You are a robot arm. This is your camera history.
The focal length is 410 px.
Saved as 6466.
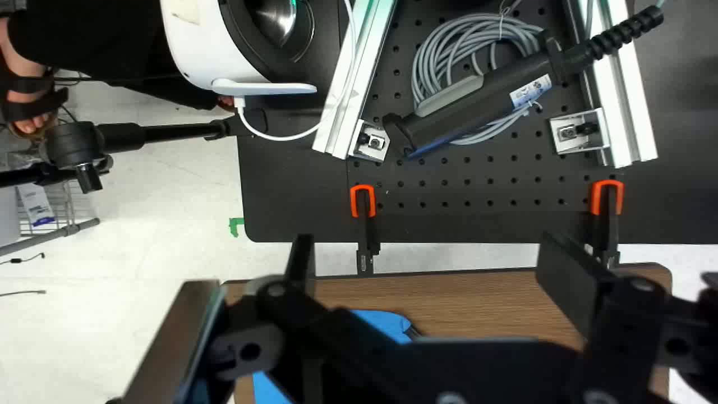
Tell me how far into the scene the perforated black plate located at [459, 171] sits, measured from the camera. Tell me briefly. Approximately 482 millimetres.
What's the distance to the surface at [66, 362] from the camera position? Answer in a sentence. The surface at [66, 362] sits about 1671 millimetres away.
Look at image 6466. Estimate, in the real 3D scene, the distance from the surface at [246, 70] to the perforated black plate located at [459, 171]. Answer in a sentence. I get 262 millimetres.
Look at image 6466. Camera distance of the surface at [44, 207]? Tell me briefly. Depth: 1450 millimetres.
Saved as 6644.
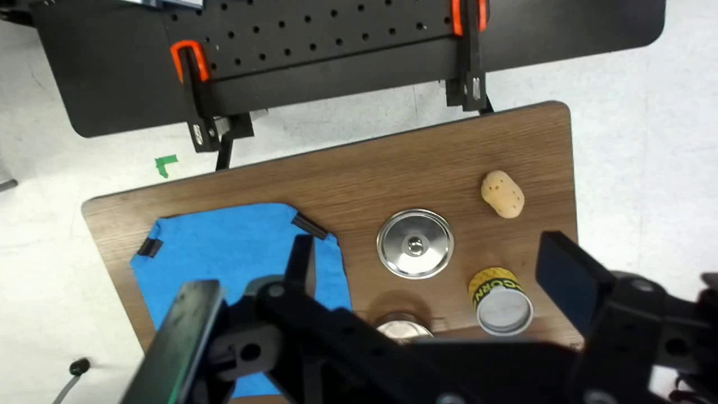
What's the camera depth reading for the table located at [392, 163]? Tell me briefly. Somewhere near 512 millimetres.
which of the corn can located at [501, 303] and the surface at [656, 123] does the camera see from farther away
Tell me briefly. The surface at [656, 123], by depth.
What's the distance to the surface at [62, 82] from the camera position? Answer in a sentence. I'd estimate 446 millimetres.
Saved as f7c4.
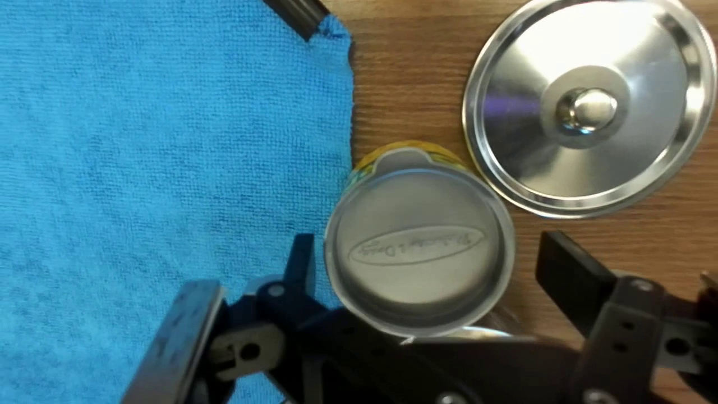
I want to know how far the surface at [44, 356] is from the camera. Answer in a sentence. The depth is 245 millimetres.
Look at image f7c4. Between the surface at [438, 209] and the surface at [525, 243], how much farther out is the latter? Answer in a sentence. My estimate is 61 millimetres.
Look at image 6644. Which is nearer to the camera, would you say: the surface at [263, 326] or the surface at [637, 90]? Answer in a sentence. I'd say the surface at [263, 326].
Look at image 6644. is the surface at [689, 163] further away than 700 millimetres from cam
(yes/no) Yes.
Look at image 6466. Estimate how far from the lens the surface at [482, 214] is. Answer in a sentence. The depth is 488 millimetres.
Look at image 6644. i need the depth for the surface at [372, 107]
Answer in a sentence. I'd estimate 1184 millimetres.
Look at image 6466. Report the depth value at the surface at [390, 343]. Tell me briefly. 86 millimetres or so.
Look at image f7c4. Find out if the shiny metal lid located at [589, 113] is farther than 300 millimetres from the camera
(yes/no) No.
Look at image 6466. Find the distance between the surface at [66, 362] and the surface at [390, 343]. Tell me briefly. About 2079 millimetres, straight-line.
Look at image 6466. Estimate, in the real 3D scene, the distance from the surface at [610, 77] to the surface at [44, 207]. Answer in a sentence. I'd say 1717 millimetres.
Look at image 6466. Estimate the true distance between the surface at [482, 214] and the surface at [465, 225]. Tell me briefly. About 23 millimetres apart.
